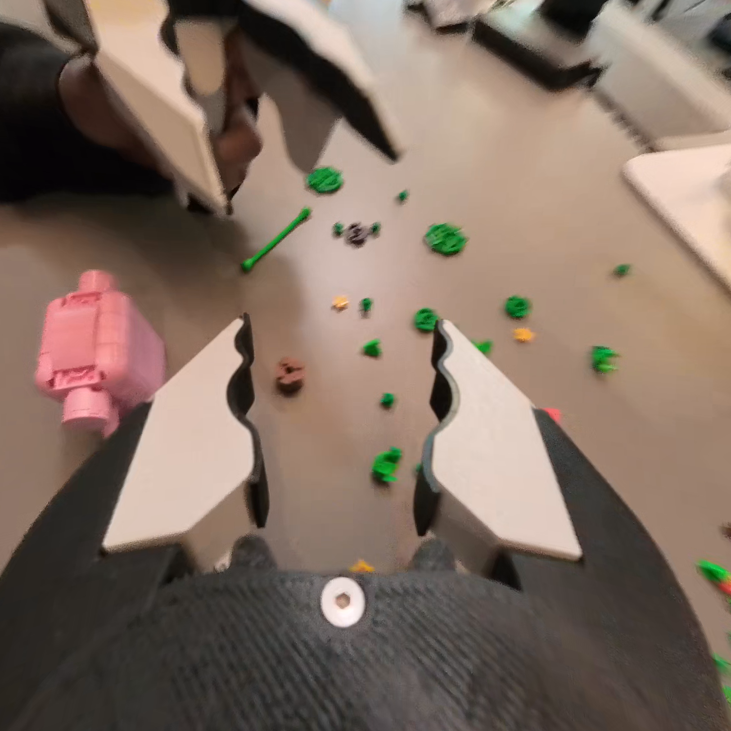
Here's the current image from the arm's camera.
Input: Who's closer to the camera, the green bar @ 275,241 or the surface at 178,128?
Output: The surface at 178,128.
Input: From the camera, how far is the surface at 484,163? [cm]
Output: About 30.7 centimeters.
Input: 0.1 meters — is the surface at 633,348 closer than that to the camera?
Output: No.
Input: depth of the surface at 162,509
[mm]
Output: About 65 millimeters.
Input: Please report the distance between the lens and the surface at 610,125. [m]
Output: About 0.355 meters.
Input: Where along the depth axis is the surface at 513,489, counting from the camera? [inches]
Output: About 2.9 inches.
